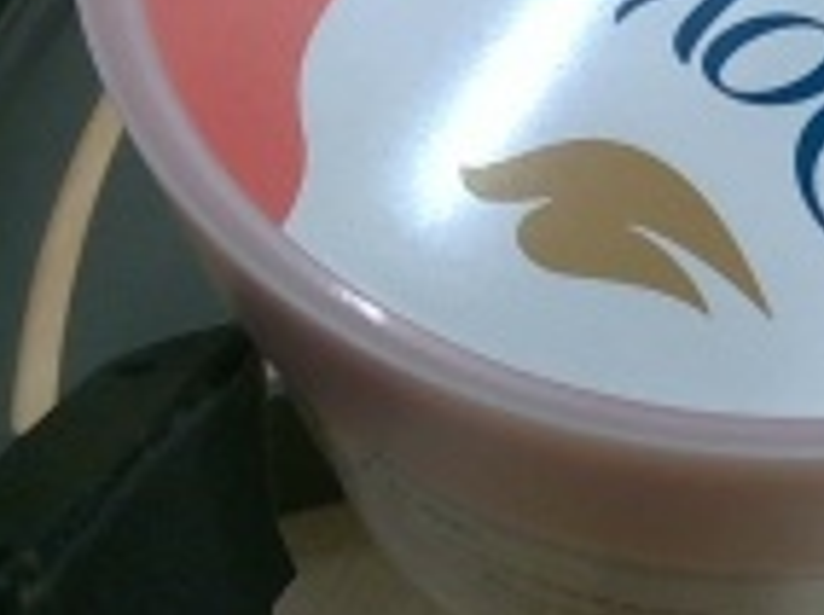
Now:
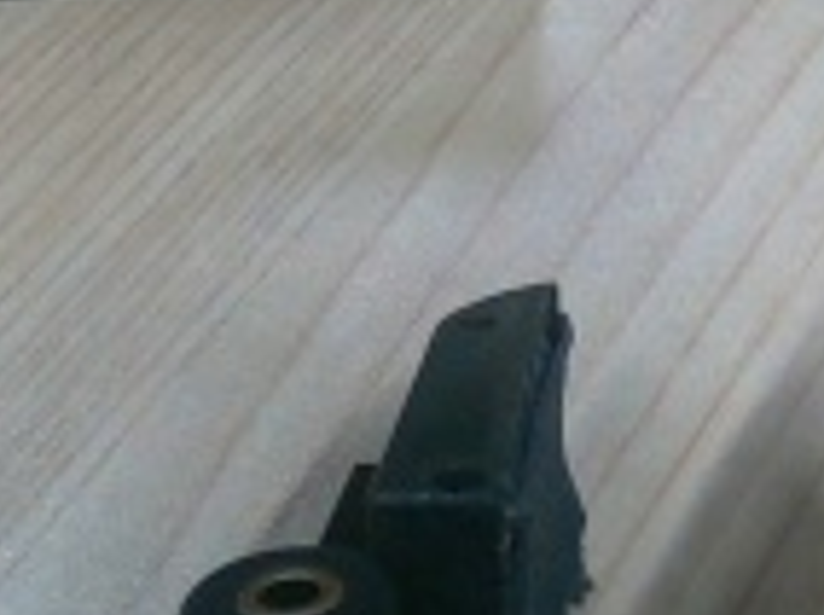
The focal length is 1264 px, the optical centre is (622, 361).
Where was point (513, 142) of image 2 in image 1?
hidden
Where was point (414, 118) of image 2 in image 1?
hidden
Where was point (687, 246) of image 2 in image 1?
out of view
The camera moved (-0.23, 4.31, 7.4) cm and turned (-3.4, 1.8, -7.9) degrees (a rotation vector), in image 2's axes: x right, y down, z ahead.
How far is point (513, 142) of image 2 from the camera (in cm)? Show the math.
Same point in image 1: hidden, so can't triangulate
Depth ≈ 12.6 cm
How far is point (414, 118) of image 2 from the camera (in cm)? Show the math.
Same point in image 1: hidden, so can't triangulate
Depth ≈ 12.6 cm
